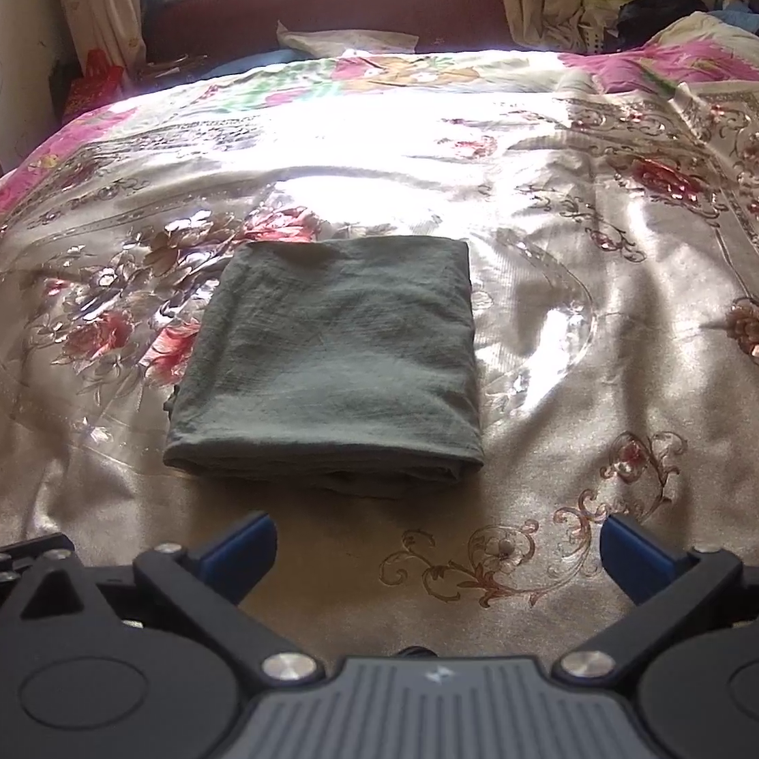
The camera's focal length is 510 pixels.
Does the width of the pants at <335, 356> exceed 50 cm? no
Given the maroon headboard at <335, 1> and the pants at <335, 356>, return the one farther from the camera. The maroon headboard, by depth.
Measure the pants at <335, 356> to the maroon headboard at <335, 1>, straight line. ~2.097 m
